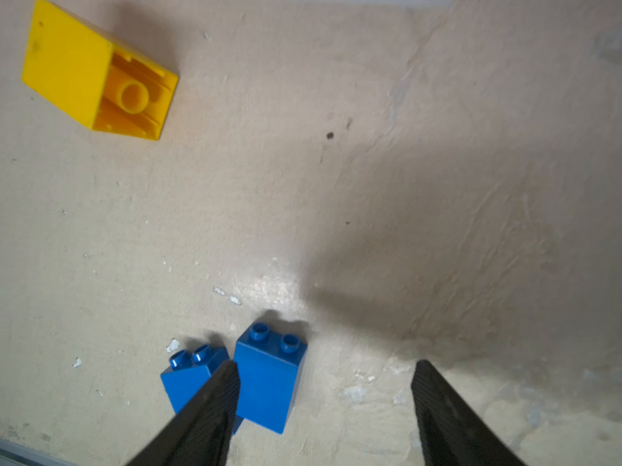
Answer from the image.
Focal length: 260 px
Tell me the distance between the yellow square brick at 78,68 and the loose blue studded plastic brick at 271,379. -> About 143 mm.
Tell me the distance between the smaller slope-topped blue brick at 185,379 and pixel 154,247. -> About 68 mm.
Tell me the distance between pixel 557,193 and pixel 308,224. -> About 101 mm.
